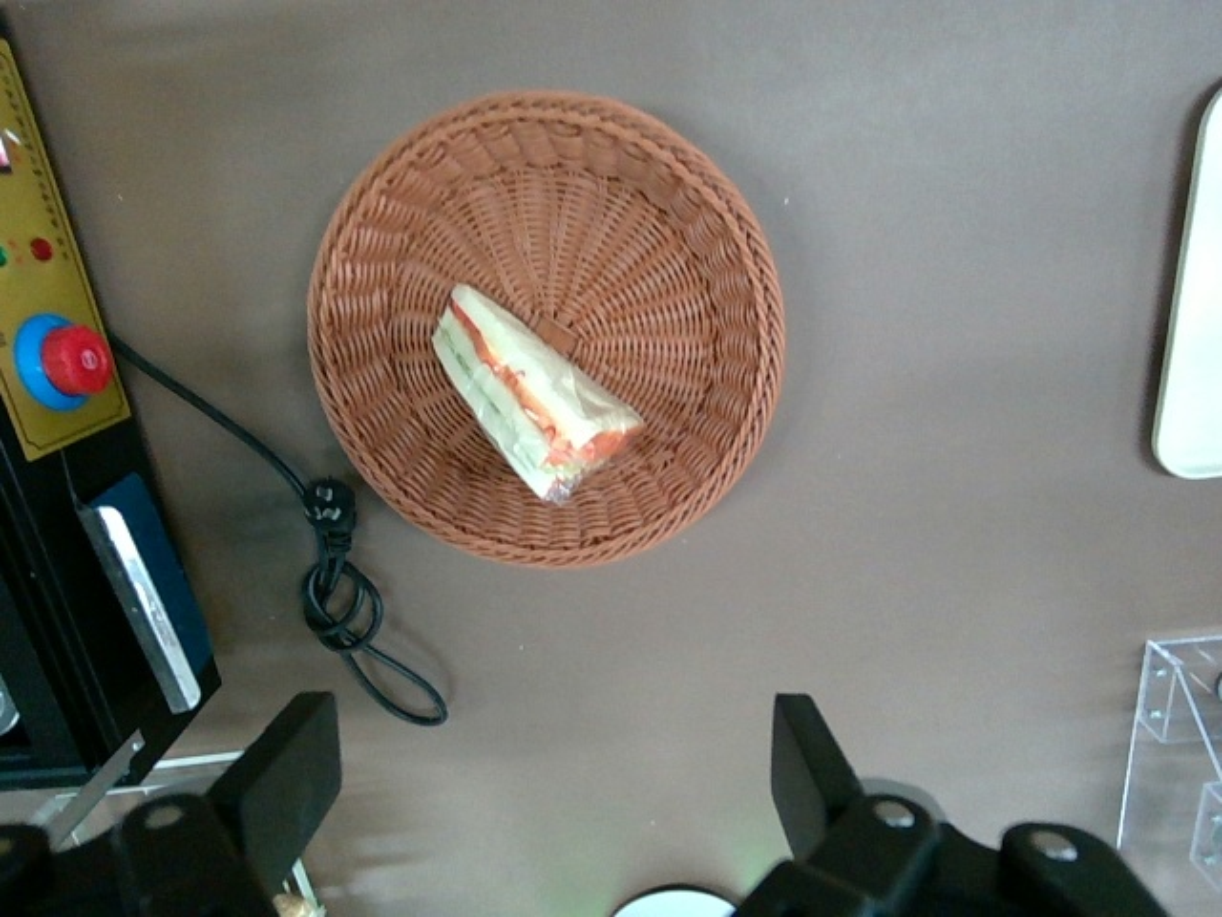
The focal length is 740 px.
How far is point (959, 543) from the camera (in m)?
0.558
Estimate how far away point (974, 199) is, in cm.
47.4
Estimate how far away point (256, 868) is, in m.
0.114
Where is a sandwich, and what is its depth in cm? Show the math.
Pixel: (535, 392)
Edges: (483, 431), (554, 350)
Span in pixels = √((554 - 483)² + (431 - 350)²) = 108 px
True span ≈ 6.5 cm
Distance from the camera = focal length × true span / span in pixels = 740 × 6.5 / 108 = 44.5 cm
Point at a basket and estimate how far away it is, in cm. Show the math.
Pixel: (382, 249)
Edges: (308, 329), (783, 329)
Span in pixels = 783 - 308 = 475 px
True span ≈ 29.1 cm
Distance from the camera = focal length × true span / span in pixels = 740 × 29.1 / 475 = 45.3 cm
